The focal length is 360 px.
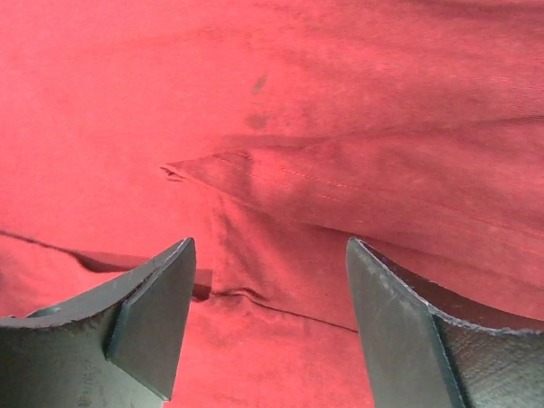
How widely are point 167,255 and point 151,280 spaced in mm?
24

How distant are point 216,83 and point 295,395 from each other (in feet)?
0.606

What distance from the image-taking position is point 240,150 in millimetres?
190

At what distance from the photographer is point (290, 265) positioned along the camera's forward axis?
0.192 m

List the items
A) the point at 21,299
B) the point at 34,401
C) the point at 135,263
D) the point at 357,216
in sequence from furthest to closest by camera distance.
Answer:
1. the point at 21,299
2. the point at 135,263
3. the point at 357,216
4. the point at 34,401

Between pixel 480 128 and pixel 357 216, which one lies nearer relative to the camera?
pixel 480 128

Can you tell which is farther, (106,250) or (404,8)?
(106,250)

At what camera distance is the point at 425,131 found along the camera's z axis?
0.501ft

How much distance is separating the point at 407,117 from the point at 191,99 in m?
0.113

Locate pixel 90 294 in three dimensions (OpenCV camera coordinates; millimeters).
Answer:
(-45, 23, 88)

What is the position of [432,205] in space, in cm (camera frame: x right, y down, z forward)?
(7.2, 0.1, 15.8)

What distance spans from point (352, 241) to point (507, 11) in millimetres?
106

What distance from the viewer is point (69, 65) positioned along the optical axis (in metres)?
0.226

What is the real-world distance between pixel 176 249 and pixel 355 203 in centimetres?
8.8

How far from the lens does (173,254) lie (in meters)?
0.121

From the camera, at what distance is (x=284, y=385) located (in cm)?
20.9

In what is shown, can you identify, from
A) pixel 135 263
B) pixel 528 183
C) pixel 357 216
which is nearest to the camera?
pixel 528 183

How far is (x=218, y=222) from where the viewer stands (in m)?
0.204

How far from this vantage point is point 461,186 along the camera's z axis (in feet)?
0.498

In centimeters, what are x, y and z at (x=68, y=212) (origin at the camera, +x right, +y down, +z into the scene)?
(-14.7, 0.6, 25.4)

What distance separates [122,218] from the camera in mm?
234

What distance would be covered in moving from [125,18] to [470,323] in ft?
0.736

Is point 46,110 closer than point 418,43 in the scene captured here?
No
